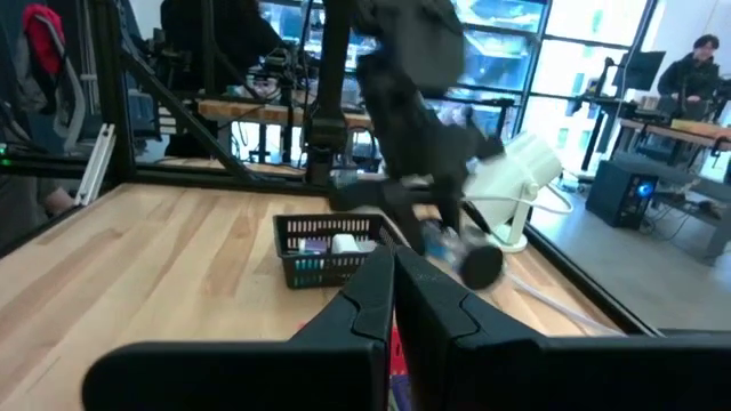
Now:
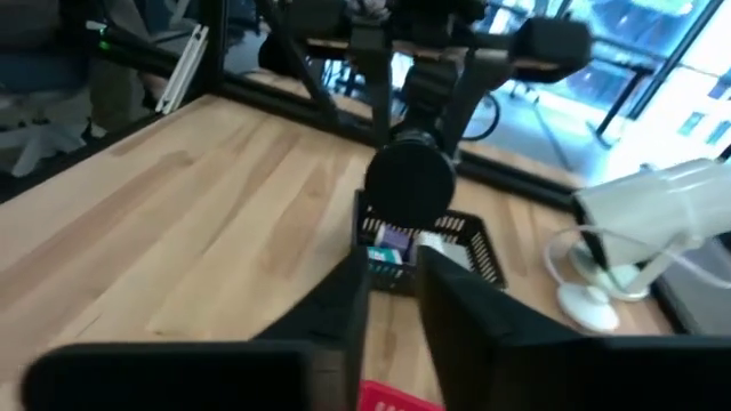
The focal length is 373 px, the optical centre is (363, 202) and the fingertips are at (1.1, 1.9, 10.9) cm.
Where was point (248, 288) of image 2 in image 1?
[197, 310]
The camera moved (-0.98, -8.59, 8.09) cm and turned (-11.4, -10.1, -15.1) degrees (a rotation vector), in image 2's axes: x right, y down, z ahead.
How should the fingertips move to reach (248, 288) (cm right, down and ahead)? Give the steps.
Same point in image 1: (197, 310)
Lens distortion: small
Without the rotation = (197, 310) rotated by (11.4, 10.1, 15.1) degrees = (263, 195)
Parallax in y = 195 - 288 = -93 px
Pixels from centre = 195 - 202 = -7 px
Depth = (focal length × move down - pixels from centre × move ahead) / parallax = (373 × (-8.59) - (-7) × 8.09) / (-93) = (-3204.07 - (-56.63)) / (-93) = -3147.44 / (-93) = 33.8 cm
Right of the camera = (x - centre x) × depth / focal length = (248 - 363) × 33.8 / 373 = -10.4 cm
Down from the camera = (y - centre y) × depth / focal length = (288 - 202) × 33.8 / 373 = 7.8 cm
Offset = (right, down, depth) - fingertips = (-10.4, 7.8, 33.8) - (1.1, 1.9, 10.9) = (-11.5, 5.9, 22.9) cm
Between the fingers? no
